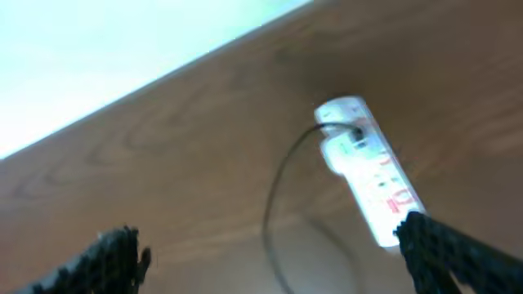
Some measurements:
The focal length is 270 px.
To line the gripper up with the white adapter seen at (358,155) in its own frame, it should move 12.3cm to the right and 7.8cm down.
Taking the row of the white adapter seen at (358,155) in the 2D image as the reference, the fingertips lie below it.
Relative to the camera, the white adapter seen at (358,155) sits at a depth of 33.1cm.
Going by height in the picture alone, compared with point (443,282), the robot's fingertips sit higher.
